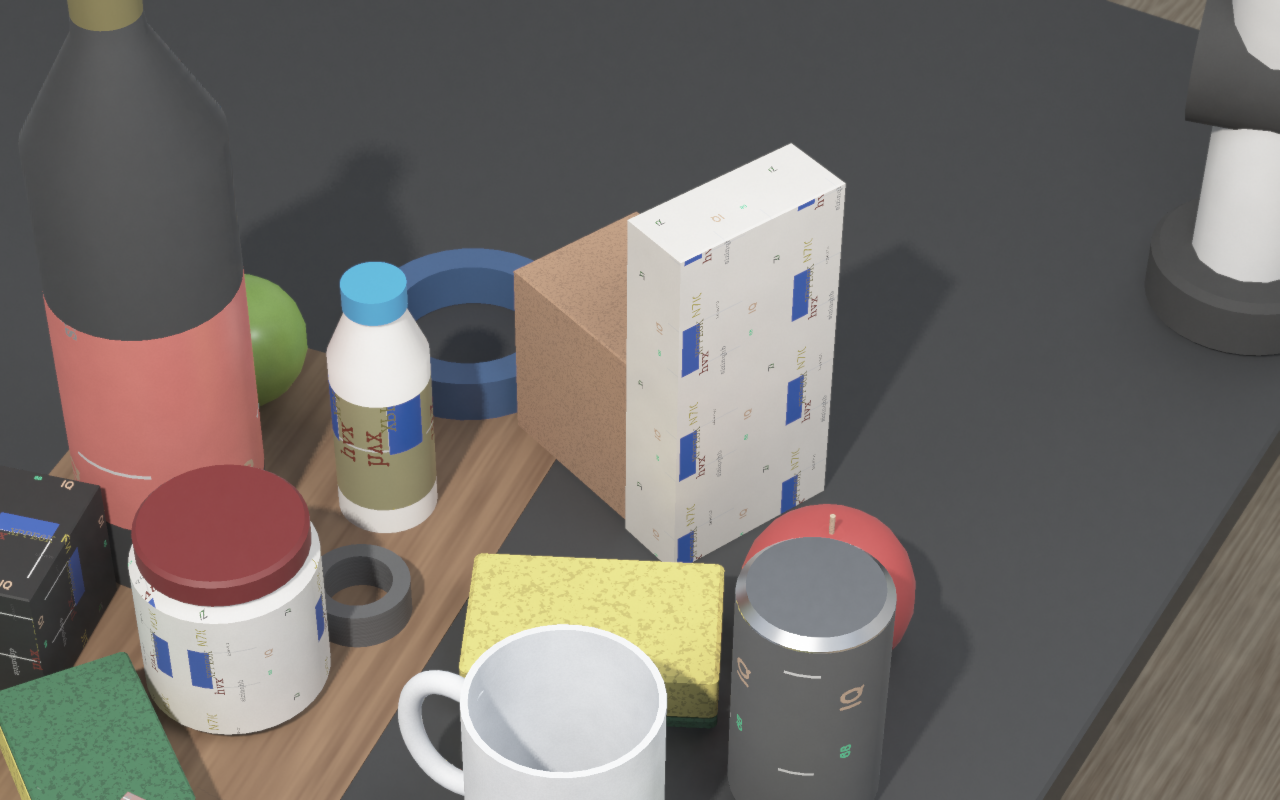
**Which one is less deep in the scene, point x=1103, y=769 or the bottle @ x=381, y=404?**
the bottle @ x=381, y=404

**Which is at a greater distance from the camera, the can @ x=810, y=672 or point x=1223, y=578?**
point x=1223, y=578

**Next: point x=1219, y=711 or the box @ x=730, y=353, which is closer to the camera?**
the box @ x=730, y=353

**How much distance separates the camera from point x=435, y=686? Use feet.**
about 3.8 feet

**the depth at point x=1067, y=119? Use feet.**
about 5.3 feet

